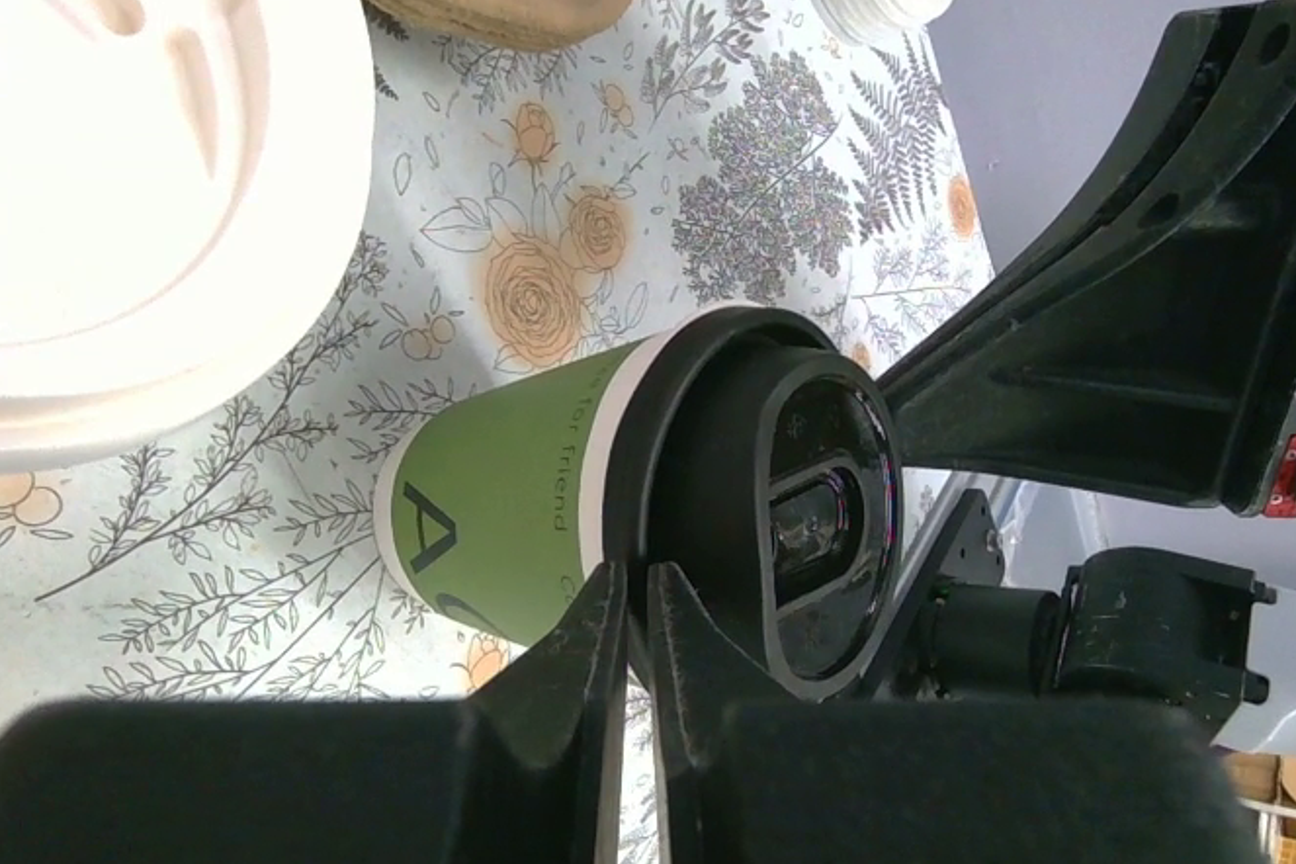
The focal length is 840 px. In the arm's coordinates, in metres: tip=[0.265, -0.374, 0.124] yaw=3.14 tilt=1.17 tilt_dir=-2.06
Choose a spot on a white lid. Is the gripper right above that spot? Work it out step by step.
White lid: pixel (98, 151)
Going straight down, the gripper lands at: (503, 561)
Error right in the picture ≈ -0.086 m
Error up in the picture ≈ 0.047 m
Picture right, in the arm's axes = (cos(yaw), sin(yaw)) = (cos(3.14), sin(3.14)) = (-1.000, 0.002)
Picture up, in the arm's axes = (-sin(yaw), cos(yaw)) = (-0.002, -1.000)
Move = error right · picture right + error up · picture up = -0.086 · (-1.000, 0.002) + 0.047 · (-0.002, -1.000) = (0.086, -0.047) m
New position = tip + move = (0.265, -0.374) + (0.086, -0.047) = (0.351, -0.421) m
Length of the move = √(0.086² + (-0.047)²) = 0.098 m
Lined up (within 0.02 m)? 0.098 ≥ 0.02, so no
